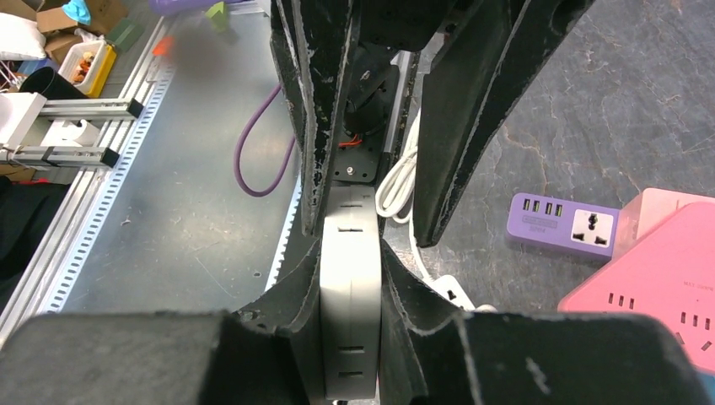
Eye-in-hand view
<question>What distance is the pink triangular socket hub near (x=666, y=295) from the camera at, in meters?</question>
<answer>0.252 m</answer>
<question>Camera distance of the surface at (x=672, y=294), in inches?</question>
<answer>9.9 in</answer>
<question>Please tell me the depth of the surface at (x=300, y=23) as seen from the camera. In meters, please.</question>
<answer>0.087 m</answer>
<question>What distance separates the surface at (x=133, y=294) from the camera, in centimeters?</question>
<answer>53.0 cm</answer>
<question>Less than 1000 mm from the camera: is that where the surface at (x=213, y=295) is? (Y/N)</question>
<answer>Y</answer>
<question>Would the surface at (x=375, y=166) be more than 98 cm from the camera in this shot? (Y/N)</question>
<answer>N</answer>
